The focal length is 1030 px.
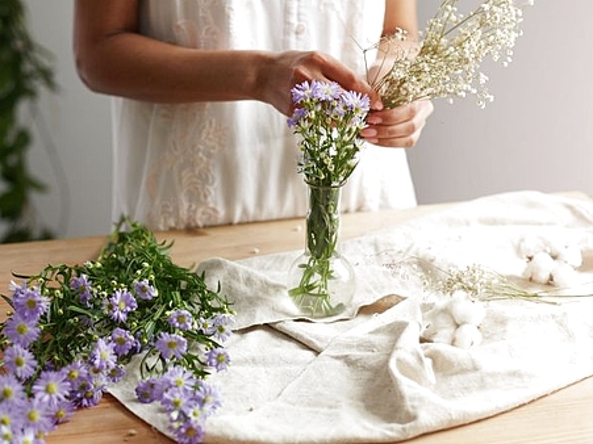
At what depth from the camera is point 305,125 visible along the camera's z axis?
3.61ft

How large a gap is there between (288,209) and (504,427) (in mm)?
668

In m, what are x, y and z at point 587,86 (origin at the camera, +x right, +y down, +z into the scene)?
(0.56, -0.26, 1.97)

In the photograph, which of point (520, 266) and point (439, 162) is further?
point (439, 162)

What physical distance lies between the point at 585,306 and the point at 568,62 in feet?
2.87

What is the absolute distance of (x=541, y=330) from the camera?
117cm

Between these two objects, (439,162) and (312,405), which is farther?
(439,162)

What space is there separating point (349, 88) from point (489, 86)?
923mm

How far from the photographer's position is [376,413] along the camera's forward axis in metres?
1.02

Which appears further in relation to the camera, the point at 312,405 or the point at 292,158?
the point at 292,158

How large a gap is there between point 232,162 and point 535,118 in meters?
0.78

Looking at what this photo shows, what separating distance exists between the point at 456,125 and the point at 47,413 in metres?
1.43

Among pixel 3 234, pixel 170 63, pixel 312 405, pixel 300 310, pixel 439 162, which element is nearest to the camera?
pixel 312 405

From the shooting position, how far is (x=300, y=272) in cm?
122

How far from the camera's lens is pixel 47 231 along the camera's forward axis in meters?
2.80

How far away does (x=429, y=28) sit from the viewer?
1169 millimetres

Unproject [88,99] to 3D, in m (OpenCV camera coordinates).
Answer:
(-0.54, -0.32, 2.69)

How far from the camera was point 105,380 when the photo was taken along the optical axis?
1.05 m

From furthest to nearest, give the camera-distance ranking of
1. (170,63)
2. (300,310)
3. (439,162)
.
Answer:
1. (439,162)
2. (170,63)
3. (300,310)

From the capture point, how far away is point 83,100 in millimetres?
2691

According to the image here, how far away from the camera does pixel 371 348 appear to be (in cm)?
112

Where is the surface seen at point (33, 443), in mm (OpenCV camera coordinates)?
(-235, 198, 921)

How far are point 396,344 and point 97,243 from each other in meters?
0.58
